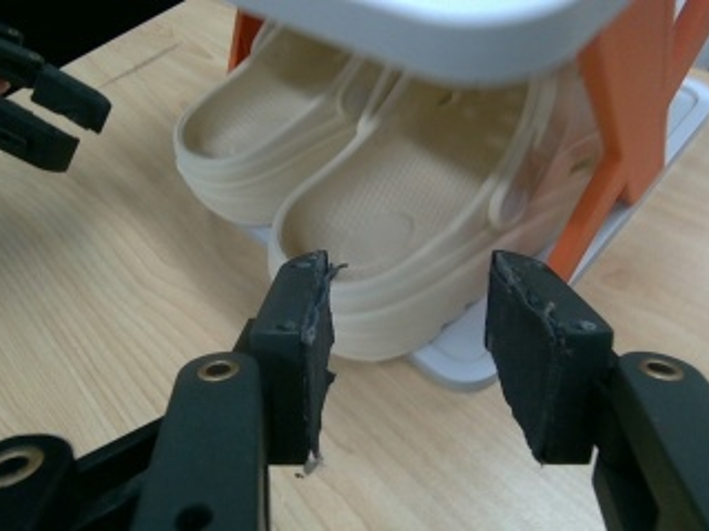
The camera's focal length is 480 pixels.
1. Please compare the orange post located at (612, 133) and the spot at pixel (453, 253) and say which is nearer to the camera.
The orange post located at (612, 133)
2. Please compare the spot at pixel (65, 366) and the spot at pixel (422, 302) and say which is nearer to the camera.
The spot at pixel (422, 302)
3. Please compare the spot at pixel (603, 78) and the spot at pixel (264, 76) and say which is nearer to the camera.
The spot at pixel (603, 78)
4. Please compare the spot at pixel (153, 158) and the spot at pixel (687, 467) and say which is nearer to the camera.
The spot at pixel (687, 467)
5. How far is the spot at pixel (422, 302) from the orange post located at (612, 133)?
9.3 cm
